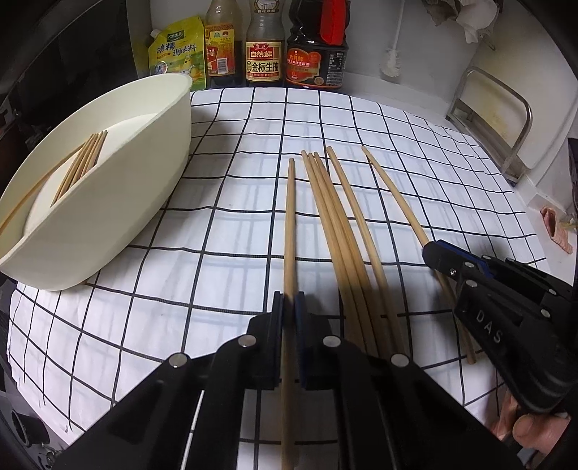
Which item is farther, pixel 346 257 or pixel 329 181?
pixel 329 181

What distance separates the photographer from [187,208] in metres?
0.17

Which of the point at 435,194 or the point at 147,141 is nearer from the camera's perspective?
the point at 147,141

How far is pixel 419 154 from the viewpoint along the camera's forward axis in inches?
9.45

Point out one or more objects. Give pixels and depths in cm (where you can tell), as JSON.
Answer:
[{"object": "yellow seasoning pouch", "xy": [176, 54]}, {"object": "cream oval holder", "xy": [107, 202], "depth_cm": 9.6}, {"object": "metal rack", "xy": [502, 123]}, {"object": "white checked cloth", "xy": [231, 224], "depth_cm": 16.1}]

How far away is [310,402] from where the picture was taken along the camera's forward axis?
0.325 ft

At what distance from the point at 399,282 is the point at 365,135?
0.20 meters

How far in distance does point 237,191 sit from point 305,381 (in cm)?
15.4

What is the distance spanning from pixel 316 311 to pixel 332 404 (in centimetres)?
5.9

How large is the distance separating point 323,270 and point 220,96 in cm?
28.3

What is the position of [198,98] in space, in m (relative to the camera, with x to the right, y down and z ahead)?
(-0.135, -0.216, 0.258)

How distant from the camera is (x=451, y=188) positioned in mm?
209

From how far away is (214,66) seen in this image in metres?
0.27

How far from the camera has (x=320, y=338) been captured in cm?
7.9

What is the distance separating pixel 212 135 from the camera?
23.0 centimetres

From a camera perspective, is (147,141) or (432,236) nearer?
(147,141)

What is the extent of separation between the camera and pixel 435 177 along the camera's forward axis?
218 millimetres

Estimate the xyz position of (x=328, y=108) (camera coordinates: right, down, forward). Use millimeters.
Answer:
(55, -187, 264)
